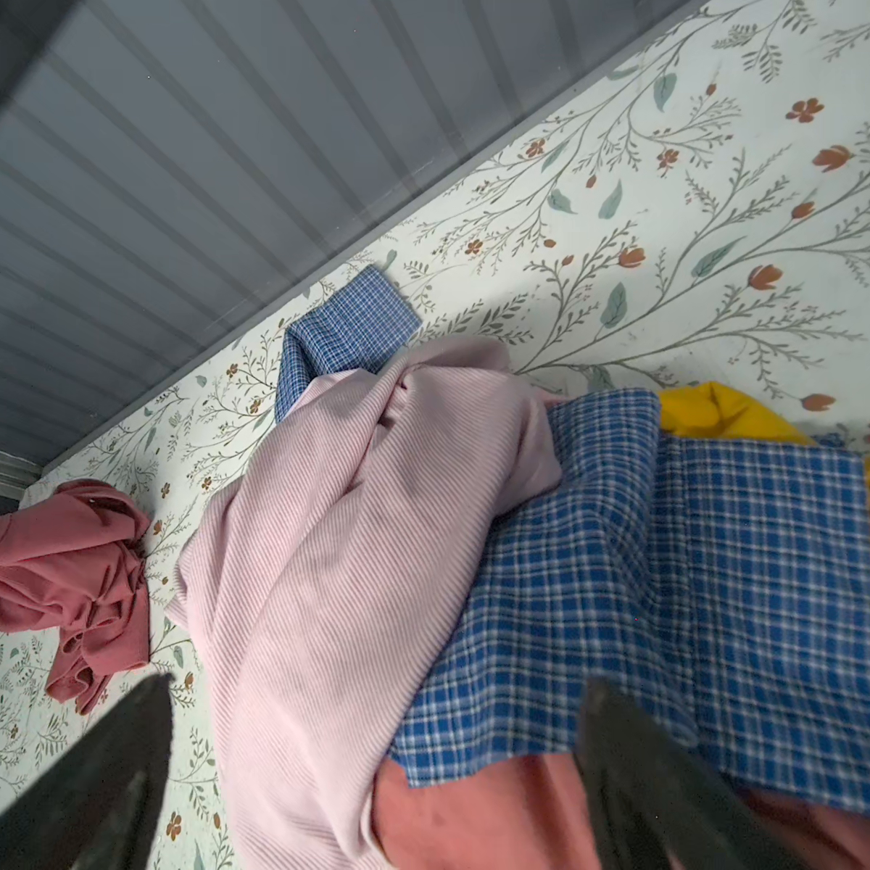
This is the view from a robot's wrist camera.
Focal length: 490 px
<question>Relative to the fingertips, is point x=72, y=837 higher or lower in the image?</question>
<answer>lower</answer>
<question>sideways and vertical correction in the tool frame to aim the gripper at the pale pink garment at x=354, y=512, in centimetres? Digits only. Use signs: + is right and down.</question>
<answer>-0.6, 2.8</answer>
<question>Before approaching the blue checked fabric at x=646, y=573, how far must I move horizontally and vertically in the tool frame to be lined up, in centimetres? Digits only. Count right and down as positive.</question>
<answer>9.1, 2.6</answer>
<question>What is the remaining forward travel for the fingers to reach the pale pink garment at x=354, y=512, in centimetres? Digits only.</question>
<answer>9.5</answer>
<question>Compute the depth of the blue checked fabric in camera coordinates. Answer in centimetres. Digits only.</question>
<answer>16.1</answer>
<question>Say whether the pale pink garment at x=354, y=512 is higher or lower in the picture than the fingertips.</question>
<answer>higher</answer>
